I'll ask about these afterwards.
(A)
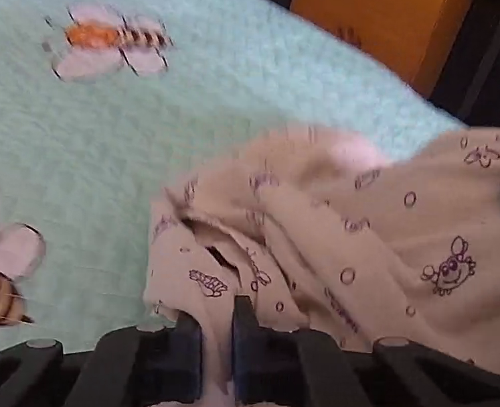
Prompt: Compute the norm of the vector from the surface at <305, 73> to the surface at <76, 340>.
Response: around 36.9 centimetres

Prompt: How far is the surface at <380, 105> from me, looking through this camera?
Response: around 48.6 centimetres

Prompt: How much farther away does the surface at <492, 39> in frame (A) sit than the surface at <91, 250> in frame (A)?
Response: around 83.0 centimetres

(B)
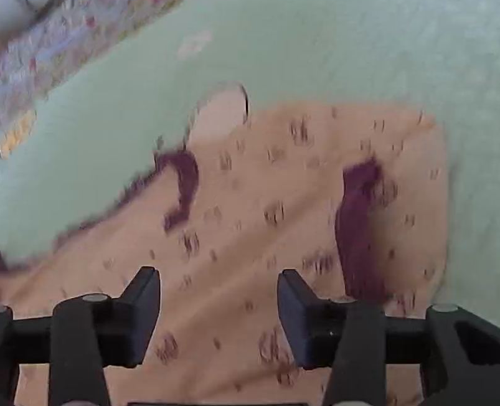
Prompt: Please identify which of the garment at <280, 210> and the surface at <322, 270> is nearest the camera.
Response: the surface at <322, 270>

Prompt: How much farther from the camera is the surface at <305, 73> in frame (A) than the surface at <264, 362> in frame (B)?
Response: 32.2 centimetres

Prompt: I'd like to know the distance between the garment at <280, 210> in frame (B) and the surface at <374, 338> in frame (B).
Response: around 14.9 centimetres

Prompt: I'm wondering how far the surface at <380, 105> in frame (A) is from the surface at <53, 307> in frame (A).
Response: around 37.3 centimetres

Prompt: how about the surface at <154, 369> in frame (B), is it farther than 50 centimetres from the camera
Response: no

